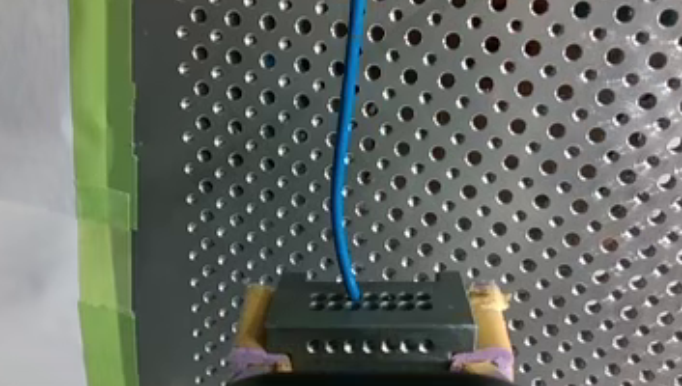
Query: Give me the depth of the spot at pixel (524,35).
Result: 291 mm
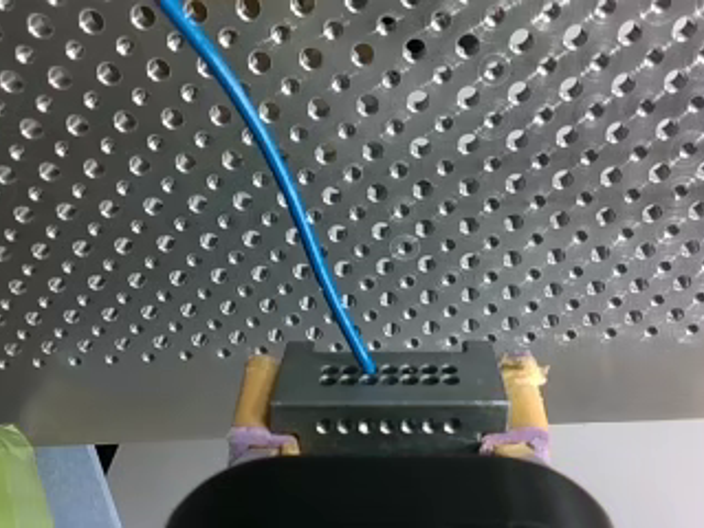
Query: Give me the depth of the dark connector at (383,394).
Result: 110 mm
